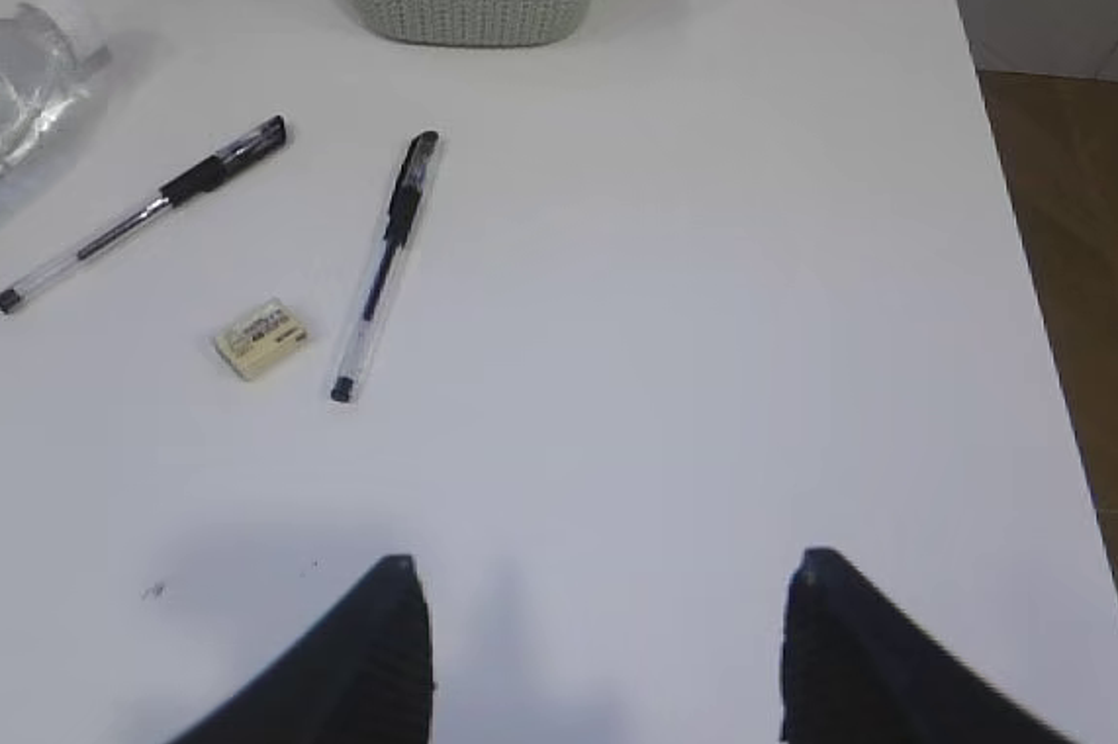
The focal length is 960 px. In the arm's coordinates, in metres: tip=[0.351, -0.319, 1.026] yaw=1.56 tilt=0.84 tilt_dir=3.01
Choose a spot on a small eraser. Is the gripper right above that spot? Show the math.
Small eraser: pixel (267, 335)
Going straight down, the gripper lands at: (502, 718)
Gap right in the picture ≈ -0.103 m
Gap up in the picture ≈ 0.153 m
Picture right, in the arm's axes = (cos(yaw), sin(yaw)) = (cos(1.56), sin(1.56)) = (0.011, 1.000)
Picture up, in the arm's axes = (-sin(yaw), cos(yaw)) = (-1.000, 0.011)
Move = gap right × picture right + gap up × picture up = -0.103 × (0.011, 1.000) + 0.153 × (-1.000, 0.011) = (-0.154, -0.101) m
Target = tip + move = (0.351, -0.319) + (-0.154, -0.101) = (0.197, -0.420) m
Length of the move = √((-0.154)² + (-0.101)²) = 0.184 m
Lined up (within 0.02 m)? 0.184 ≥ 0.02, so no
